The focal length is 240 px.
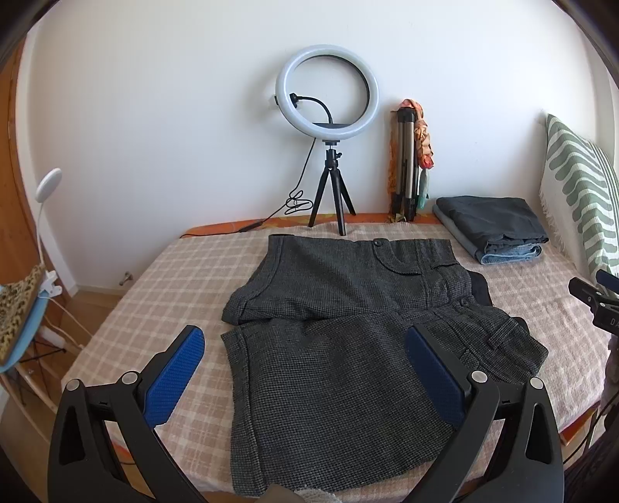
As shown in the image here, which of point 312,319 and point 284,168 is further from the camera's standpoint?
point 284,168

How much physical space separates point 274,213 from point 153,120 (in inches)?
19.83

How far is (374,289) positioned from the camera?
1.130 feet

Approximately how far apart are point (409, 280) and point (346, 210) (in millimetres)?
354

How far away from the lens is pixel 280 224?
2.165ft

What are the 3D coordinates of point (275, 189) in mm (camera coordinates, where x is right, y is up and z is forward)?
(-86, 191, 650)

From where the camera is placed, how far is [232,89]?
49.7cm

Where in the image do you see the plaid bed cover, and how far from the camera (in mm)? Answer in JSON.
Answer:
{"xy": [155, 290], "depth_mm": 445}

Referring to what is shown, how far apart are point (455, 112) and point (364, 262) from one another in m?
0.508

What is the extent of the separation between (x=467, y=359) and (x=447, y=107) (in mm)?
612

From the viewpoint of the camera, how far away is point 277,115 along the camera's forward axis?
53.7cm

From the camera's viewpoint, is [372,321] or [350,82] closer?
[372,321]

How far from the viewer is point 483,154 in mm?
515

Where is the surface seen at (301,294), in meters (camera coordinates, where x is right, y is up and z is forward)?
(-0.006, -0.055, 0.350)

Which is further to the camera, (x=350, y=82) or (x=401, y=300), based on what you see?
(x=350, y=82)

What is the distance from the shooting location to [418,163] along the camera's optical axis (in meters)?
0.527

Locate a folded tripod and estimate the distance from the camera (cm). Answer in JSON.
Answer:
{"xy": [406, 163], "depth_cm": 52.0}

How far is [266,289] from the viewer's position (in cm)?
38.1

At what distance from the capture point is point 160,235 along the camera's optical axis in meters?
0.767
